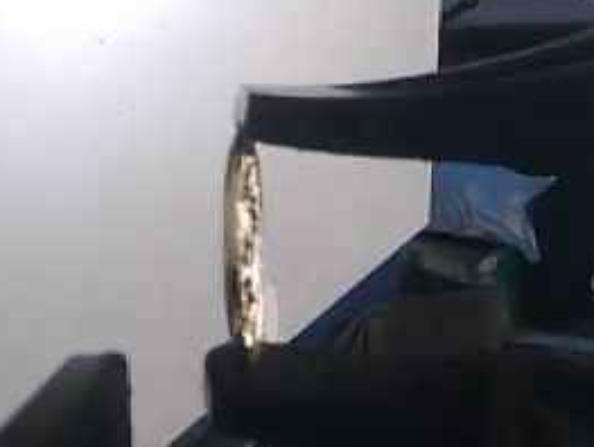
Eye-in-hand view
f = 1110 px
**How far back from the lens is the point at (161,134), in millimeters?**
448 mm

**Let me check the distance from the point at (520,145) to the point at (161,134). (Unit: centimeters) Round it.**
31 cm

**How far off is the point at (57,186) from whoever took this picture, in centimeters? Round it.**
38 cm

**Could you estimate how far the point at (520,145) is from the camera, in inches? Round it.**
6 in

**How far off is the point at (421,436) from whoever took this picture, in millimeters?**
163 mm

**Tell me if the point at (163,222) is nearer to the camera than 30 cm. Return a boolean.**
false

